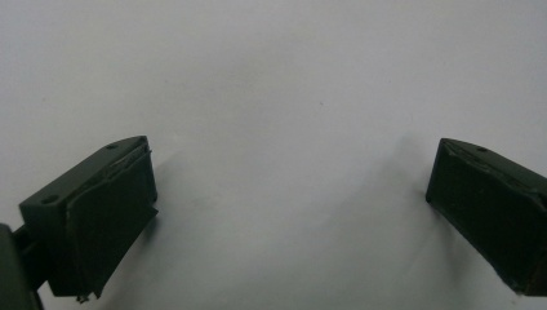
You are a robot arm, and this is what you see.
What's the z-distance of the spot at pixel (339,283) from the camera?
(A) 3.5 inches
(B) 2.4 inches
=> (A) 3.5 inches
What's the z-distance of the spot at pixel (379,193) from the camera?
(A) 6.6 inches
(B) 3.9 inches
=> (B) 3.9 inches
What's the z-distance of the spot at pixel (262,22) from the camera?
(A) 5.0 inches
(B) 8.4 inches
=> (A) 5.0 inches
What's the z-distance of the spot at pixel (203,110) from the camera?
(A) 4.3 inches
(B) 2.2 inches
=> (A) 4.3 inches
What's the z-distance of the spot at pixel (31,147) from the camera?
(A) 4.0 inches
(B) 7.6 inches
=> (A) 4.0 inches
